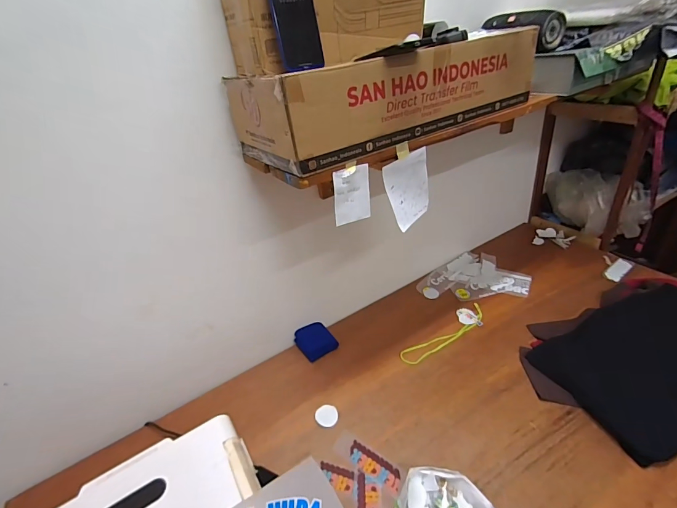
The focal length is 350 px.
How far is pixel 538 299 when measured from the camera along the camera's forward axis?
3.982 feet

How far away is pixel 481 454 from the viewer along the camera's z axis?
82.7 centimetres

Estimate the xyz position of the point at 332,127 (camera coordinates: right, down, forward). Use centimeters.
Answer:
(-1.0, -21.3, 59.5)

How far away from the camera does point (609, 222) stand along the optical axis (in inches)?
53.86

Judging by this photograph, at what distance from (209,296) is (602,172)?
1.58 m

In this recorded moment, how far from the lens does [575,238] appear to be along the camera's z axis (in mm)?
1471

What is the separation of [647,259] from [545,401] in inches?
66.28

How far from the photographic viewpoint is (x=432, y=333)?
1.15 m

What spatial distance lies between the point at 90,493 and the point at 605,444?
1089 millimetres

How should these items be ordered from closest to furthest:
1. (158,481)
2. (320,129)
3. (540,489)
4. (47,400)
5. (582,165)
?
(320,129) → (158,481) → (540,489) → (47,400) → (582,165)

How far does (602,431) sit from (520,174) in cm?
107.7

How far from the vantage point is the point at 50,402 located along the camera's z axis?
83.8 centimetres

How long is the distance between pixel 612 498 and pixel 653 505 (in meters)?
0.07

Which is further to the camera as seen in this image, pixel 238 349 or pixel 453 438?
pixel 238 349

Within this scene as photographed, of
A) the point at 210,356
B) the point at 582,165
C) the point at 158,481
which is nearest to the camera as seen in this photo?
the point at 158,481

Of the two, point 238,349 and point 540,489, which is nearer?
point 540,489

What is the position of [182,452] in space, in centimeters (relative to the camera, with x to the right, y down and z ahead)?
(-31.9, 40.4, 72.2)

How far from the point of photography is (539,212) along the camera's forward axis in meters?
1.61

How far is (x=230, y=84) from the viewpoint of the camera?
0.70 m

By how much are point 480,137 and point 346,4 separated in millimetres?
1004

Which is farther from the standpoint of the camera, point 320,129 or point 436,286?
point 436,286

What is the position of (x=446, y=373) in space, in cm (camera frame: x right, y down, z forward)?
(31.2, 34.3, 102.0)

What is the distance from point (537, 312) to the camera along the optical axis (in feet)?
3.79
